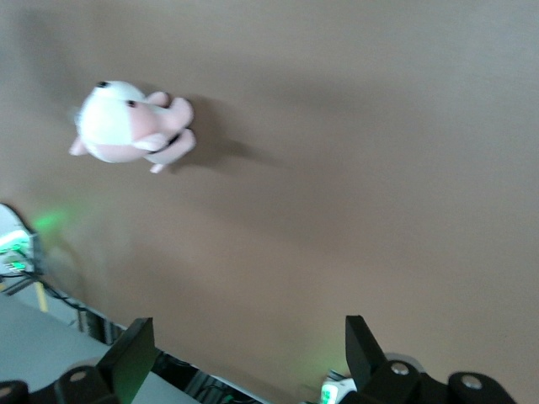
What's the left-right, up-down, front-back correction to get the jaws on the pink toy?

About 0.188 m to the left, 0.132 m up and 0.298 m forward.

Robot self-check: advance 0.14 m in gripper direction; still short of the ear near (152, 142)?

Yes.

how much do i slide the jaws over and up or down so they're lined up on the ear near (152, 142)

Just 0.150 m to the left and 0.110 m up.

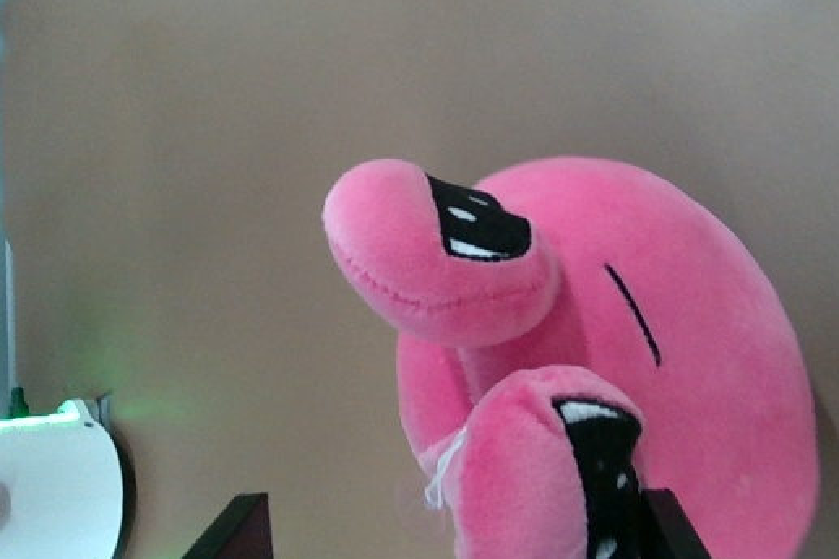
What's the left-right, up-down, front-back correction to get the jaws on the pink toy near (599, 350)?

About 0.040 m to the right, 0.036 m up and 0.016 m forward.

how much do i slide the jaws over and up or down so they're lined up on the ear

Just 0.001 m to the left and 0.063 m up.

